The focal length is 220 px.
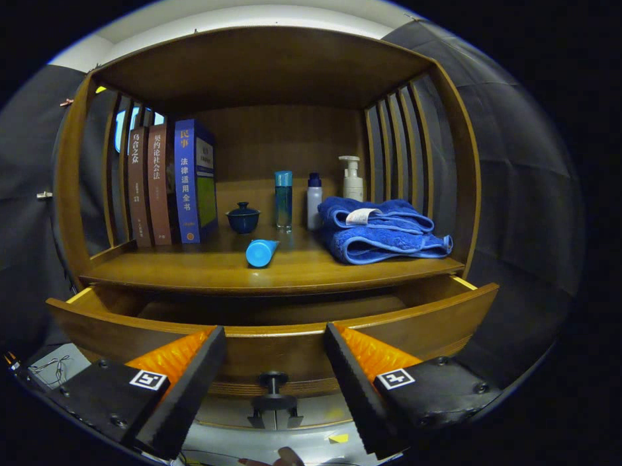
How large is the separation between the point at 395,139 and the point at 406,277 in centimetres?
33.1

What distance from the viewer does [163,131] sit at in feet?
0.923

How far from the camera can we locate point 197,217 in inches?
13.54

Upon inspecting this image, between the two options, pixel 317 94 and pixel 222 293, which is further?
pixel 317 94

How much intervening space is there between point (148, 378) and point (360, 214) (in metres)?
0.270

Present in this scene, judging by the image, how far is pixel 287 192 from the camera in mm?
422

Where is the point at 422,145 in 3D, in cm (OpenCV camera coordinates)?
(19.6, -16.9, 30.6)

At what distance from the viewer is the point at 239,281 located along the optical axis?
208 millimetres

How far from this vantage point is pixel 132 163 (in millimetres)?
268

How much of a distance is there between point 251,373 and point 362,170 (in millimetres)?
539

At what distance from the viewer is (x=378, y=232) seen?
263 mm

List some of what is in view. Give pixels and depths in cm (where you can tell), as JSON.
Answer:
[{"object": "folded blue towel", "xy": [380, 236], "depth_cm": 25.9}, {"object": "small white bottle", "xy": [314, 201]}, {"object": "small dark blue lidded cup", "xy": [243, 217], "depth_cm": 39.6}, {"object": "wooden drawer", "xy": [429, 322]}, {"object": "teal bottle", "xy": [284, 197], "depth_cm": 42.5}, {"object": "pump bottle", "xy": [352, 178], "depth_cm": 44.5}]

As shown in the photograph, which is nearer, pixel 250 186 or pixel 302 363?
pixel 302 363

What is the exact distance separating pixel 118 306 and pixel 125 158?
295mm

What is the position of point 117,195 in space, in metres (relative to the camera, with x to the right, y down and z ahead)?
(-0.337, -0.083, 0.265)

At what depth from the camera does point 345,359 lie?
0.093m

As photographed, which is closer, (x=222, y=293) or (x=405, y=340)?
(x=405, y=340)

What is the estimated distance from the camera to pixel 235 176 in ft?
1.599
